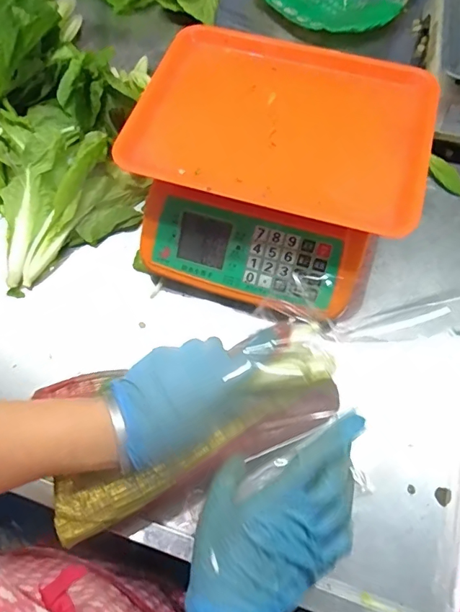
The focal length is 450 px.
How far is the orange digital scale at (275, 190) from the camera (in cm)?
51.0
